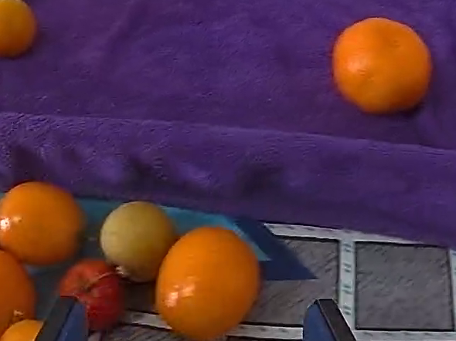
In a depth image where larger numbers mean farther from the camera, which would have the smaller value, the larger orange located at (207, 287) or the smaller orange located at (5, 22)?
The larger orange
If the larger orange located at (207, 287) and the smaller orange located at (5, 22) were packed in a box in reverse order from how the photo shows them, which side would the larger orange located at (207, 287) be on, right or left?
Left
Suppose a robot drags the smaller orange located at (5, 22) a little to the left. Relative to the image, is that away from the centre or toward the centre?
Away from the centre
